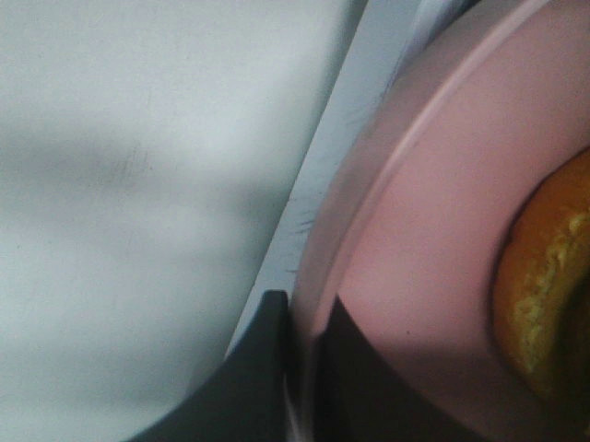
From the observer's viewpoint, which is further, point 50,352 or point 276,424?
point 50,352

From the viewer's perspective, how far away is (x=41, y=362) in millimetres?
169

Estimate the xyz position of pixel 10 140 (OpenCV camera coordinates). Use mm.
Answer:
(-88, -19, 144)

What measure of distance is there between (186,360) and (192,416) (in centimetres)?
14.1

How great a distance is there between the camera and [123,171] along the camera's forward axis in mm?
163

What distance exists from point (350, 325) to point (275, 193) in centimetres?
10.3

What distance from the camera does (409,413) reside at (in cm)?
6.8

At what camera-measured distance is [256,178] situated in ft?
0.617

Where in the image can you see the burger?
(553, 286)

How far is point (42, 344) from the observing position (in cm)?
16.7

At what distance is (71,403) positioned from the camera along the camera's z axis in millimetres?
180

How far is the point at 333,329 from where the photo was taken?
0.096m

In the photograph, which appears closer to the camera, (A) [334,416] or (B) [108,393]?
(A) [334,416]

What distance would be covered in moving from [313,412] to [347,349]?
1.9cm

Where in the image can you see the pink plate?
[433, 212]

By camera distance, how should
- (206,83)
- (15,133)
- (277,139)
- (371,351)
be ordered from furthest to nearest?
(277,139) > (206,83) > (15,133) > (371,351)

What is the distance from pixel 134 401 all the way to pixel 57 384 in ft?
0.104

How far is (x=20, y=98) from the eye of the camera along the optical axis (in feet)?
0.464

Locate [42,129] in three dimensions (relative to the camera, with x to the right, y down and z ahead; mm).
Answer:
(-80, -23, 147)
